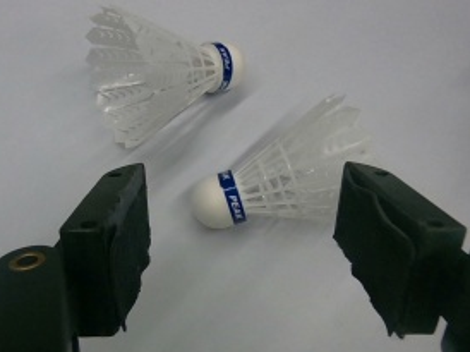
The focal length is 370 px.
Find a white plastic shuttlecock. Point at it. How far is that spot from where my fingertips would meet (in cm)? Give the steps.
Where the fingertips would meet: pixel (251, 212), depth ≈ 11.2 cm
White plastic shuttlecock: pixel (285, 184), depth ≈ 16.4 cm
Ahead = object depth - fingertip depth = 16.4 - 11.2 = 5.2 cm
Right of the fingertips ≈ 2.0 cm
Down from the fingertips ≈ -1.2 cm
Total distance = √(ahead² + right² + down²) = √(5.2² + 2.0² + (-1.2)²) = 5.7 cm
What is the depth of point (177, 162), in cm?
20.0
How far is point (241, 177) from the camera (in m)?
0.172
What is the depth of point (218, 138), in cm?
21.0
